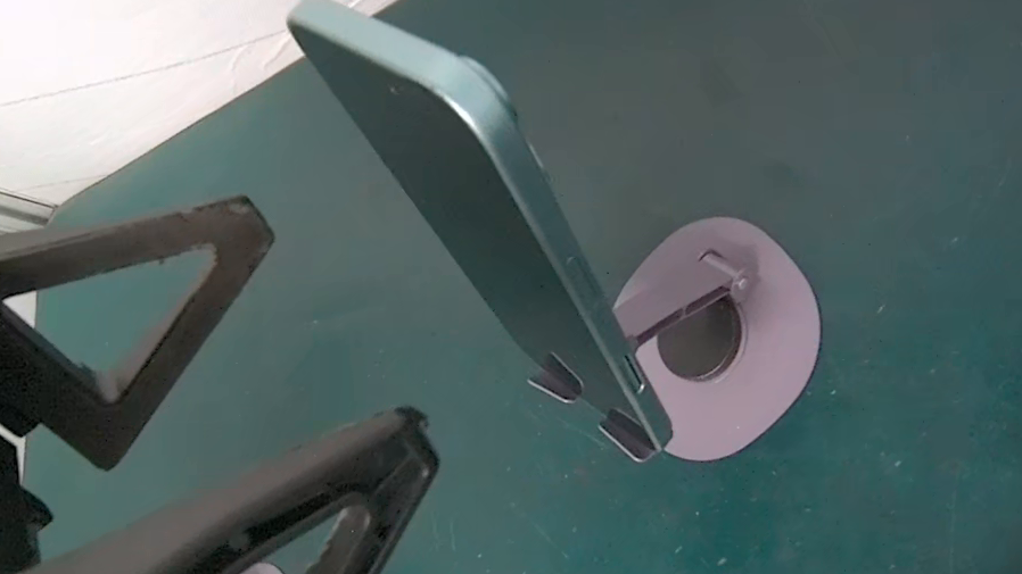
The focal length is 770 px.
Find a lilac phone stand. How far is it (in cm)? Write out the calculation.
Location: (761, 343)
Endpoints: (685, 225), (763, 434)
Apparent size = √((763 - 685)² + (434 - 225)²) = 223 px
Physical size ≈ 8.4 cm
Depth = focal length × physical size / apparent size = 770 × 8.4 / 223 = 29.0 cm
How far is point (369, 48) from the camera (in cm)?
14.6
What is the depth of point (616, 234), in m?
0.327
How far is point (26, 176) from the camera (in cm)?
68.6
